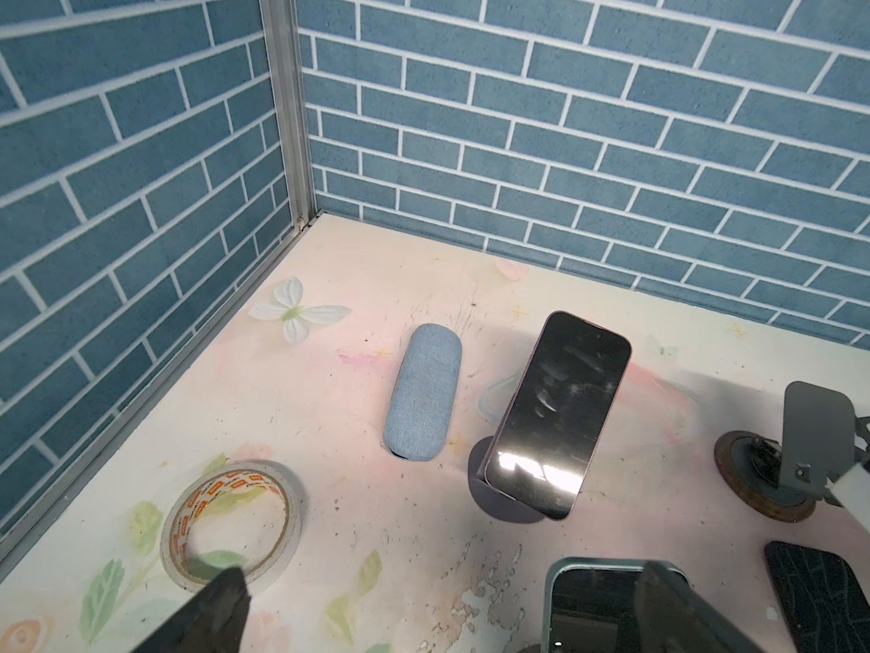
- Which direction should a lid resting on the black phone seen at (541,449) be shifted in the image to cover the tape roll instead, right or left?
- Left.
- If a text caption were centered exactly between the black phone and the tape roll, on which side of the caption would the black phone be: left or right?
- Right.
